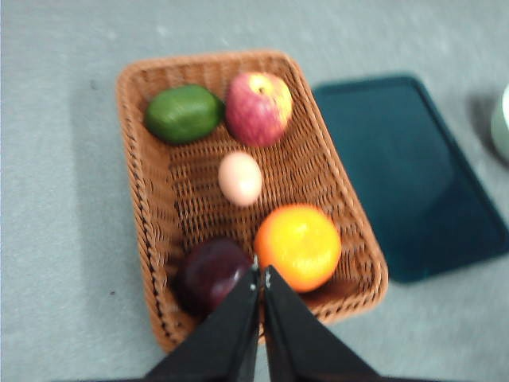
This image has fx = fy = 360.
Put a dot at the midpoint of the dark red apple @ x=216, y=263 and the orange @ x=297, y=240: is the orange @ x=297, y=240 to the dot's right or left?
right
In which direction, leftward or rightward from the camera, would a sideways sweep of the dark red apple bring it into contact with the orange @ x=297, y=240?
rightward
